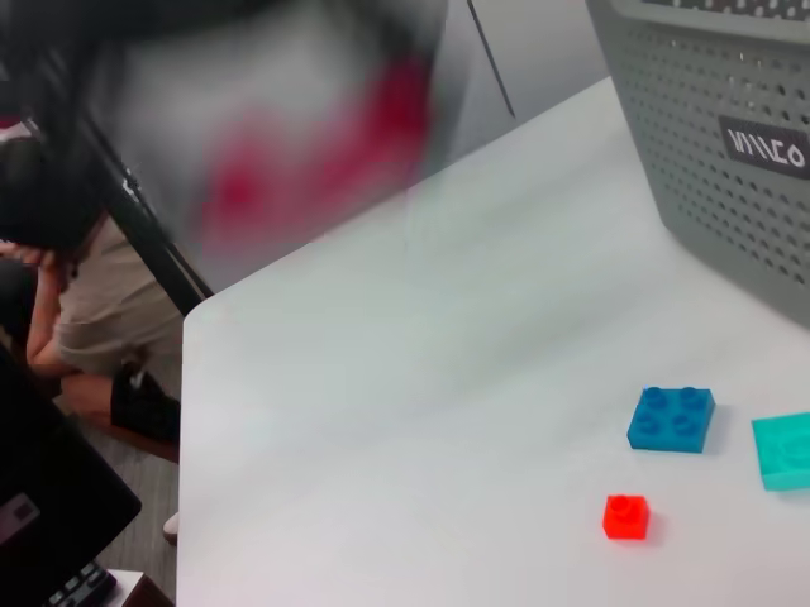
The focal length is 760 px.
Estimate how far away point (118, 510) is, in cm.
69.3
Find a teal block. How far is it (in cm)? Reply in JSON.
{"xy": [785, 452], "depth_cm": 30.6}
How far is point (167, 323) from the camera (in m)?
1.388
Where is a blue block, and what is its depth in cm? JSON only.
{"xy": [671, 420], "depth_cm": 34.6}
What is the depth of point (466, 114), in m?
0.832
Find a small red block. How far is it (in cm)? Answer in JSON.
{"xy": [625, 516], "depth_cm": 31.7}
